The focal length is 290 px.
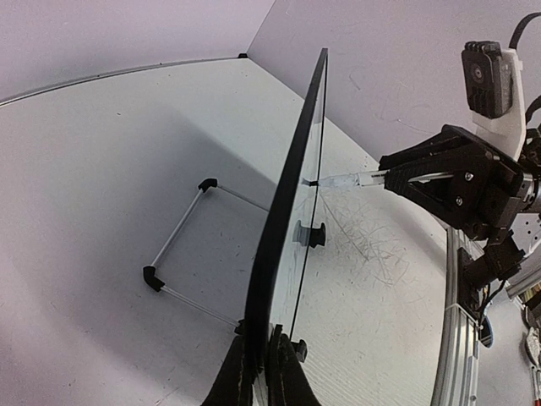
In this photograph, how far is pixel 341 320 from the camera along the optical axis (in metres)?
0.32

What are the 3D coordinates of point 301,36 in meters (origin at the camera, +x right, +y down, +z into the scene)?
(0.102, -0.430, 0.686)

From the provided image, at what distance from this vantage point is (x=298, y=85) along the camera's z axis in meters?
0.74

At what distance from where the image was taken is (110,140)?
33.4 centimetres

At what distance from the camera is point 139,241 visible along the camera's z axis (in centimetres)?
26.9

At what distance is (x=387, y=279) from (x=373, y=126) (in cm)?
41.9

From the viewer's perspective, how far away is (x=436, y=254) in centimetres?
54.1

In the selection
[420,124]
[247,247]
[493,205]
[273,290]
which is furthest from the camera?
[420,124]

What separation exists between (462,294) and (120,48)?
808mm

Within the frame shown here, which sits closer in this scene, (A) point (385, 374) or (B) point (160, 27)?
(A) point (385, 374)

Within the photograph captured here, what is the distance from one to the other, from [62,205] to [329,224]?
35.7 centimetres

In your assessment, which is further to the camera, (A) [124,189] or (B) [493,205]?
(A) [124,189]

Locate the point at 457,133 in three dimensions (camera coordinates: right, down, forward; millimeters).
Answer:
(157, -52, 193)

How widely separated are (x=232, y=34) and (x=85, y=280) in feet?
2.22

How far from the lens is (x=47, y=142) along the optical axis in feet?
0.93

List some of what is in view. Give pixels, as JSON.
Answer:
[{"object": "wire stand", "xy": [177, 227]}]

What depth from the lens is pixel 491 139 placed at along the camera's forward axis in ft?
0.56

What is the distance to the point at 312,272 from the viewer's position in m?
0.35
